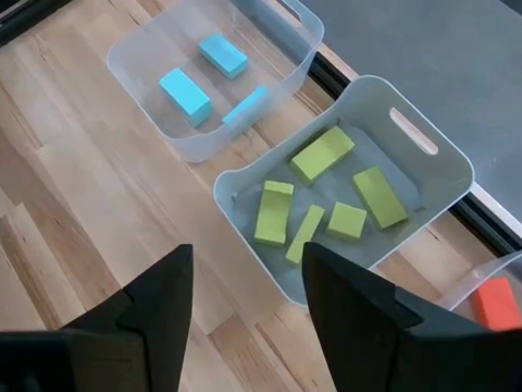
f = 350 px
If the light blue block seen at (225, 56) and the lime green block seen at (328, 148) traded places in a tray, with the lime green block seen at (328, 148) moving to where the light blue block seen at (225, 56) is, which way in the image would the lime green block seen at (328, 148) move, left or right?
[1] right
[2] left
2
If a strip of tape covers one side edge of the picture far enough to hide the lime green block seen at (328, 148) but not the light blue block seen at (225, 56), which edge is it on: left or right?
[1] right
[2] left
1
